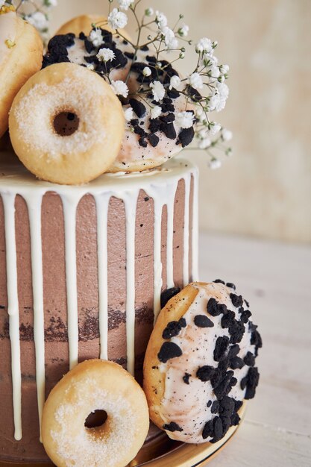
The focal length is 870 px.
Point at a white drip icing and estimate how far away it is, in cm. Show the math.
Position in the image: (36, 295)
Opposite edges: (34, 196), (39, 424)
Size in pixels = sqrt((39 - 34)^2 + (424 - 196)^2) = 228 px
True size: about 11.2 cm
Distance from the camera = focal length * true size / size in pixels = 870 * 11.2 / 228 = 42.7 cm
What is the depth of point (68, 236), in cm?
42.2
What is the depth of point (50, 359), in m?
0.439
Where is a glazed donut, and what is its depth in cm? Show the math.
Position in the image: (200, 362)
Opposite edges: (186, 441), (218, 280)
Size in pixels = sqrt((218 - 186)^2 + (441 - 280)^2) = 164 px
True size: about 8.4 cm
Distance from the camera = focal length * true size / size in pixels = 870 * 8.4 / 164 = 44.6 cm
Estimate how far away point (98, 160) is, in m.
0.408
